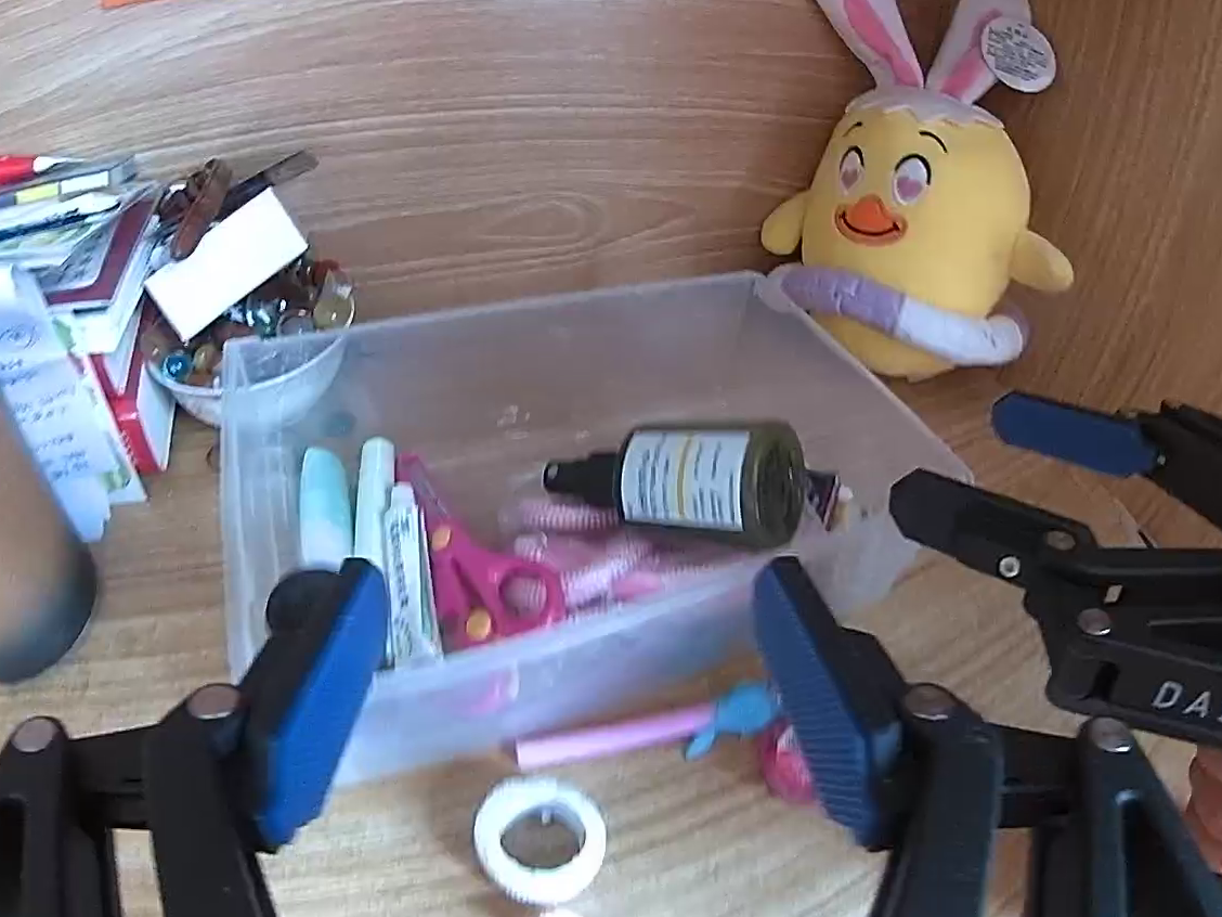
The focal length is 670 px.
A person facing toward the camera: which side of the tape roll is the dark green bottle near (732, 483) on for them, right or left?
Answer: Left
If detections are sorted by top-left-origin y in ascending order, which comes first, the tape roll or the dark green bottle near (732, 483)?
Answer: The dark green bottle
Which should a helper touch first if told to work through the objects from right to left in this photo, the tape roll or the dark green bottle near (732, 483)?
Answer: The dark green bottle
